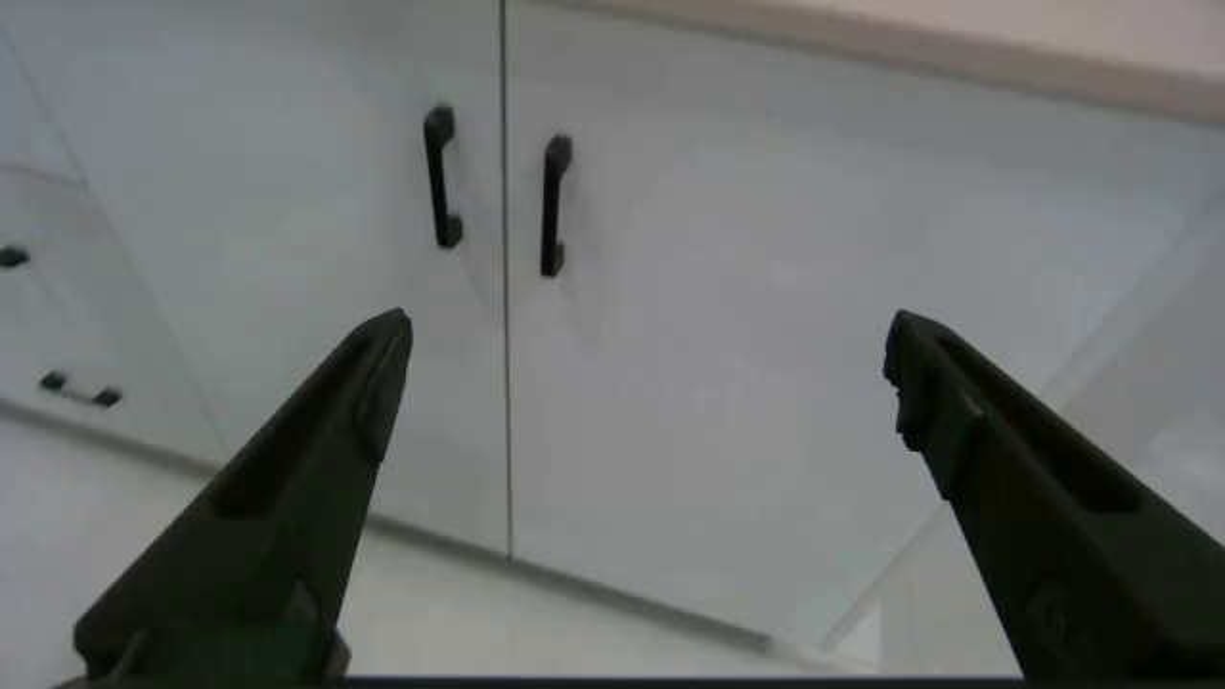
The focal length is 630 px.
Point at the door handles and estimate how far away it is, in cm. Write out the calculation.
Position in the image: (441, 177)
Endpoints: (437, 106), (449, 247)
Span in the image = √((449 - 437)² + (247 - 106)²) = 142 px
Real span ≈ 9.8 cm
Distance from the camera = focal length × real span / span in the image = 630 × 9.8 / 142 = 43.5 cm
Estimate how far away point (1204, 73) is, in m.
0.267
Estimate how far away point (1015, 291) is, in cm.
36.5
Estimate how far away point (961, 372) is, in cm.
10.0
